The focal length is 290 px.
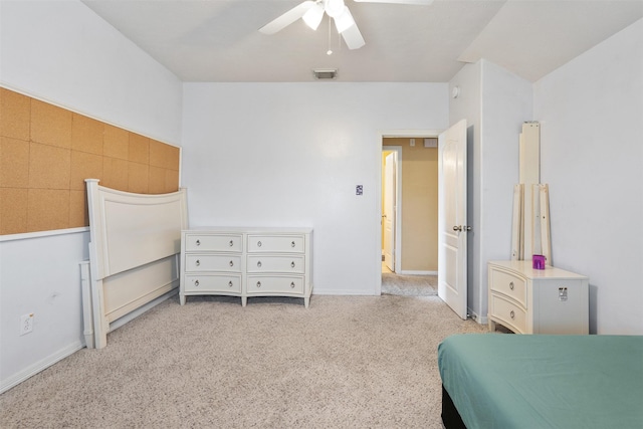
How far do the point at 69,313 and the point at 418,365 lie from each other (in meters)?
2.56

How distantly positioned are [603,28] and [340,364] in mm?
2915

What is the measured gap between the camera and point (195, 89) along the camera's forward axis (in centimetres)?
370

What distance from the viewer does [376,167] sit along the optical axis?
3617mm

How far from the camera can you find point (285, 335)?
252cm

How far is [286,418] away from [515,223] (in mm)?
2484

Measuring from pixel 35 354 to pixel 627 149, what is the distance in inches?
162

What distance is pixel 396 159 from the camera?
488cm

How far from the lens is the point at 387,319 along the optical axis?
2.85m

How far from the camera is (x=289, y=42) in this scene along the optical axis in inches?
108

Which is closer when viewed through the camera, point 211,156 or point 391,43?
point 391,43

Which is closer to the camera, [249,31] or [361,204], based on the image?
[249,31]

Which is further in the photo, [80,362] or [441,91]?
[441,91]

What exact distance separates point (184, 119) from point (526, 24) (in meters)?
3.63

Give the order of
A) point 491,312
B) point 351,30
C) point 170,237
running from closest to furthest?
1. point 351,30
2. point 491,312
3. point 170,237

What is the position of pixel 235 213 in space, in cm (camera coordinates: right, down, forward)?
(-109, -1, 371)

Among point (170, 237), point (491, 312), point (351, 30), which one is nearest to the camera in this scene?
point (351, 30)

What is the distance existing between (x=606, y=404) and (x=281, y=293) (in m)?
2.62

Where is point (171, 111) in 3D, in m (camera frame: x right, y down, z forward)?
(-1.77, -1.22, 3.46)

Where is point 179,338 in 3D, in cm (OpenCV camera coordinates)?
(-118, 103, 244)

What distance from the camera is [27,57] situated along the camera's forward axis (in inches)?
74.2

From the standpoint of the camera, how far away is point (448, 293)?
3248 mm

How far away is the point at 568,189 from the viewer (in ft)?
7.79
